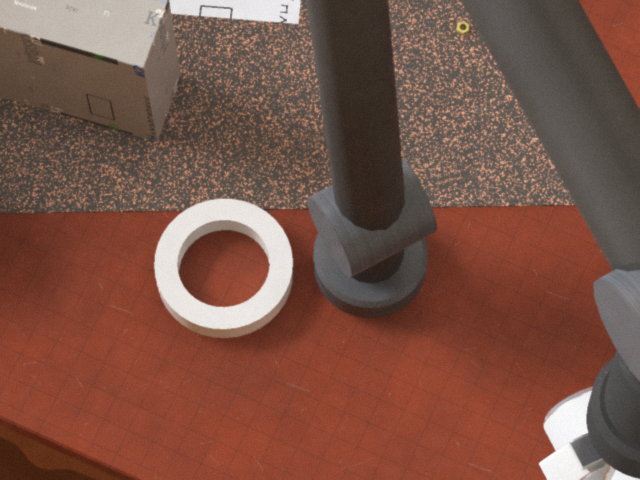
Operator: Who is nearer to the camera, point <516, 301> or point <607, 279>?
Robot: point <607, 279>
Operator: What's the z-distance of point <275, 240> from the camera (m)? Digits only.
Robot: 1.98
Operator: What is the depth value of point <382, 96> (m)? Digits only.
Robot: 1.69
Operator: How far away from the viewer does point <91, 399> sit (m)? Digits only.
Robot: 1.97
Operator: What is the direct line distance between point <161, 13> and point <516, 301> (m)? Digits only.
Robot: 0.38
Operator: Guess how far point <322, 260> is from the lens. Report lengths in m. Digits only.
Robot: 1.97
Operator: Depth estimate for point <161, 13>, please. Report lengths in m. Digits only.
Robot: 1.91
